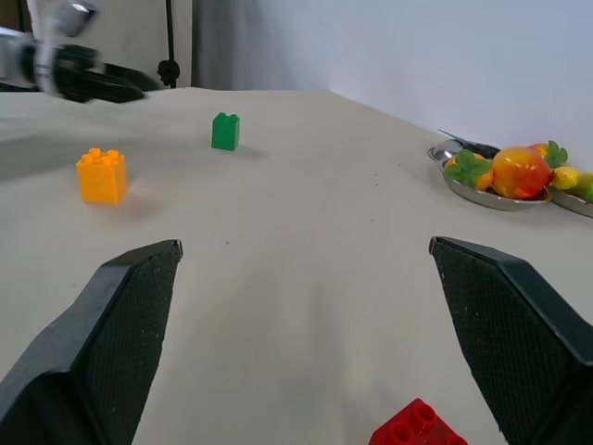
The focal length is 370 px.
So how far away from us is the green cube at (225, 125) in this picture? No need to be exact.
Its depth is about 48 centimetres.
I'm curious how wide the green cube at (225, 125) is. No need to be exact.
Probably around 3 centimetres.
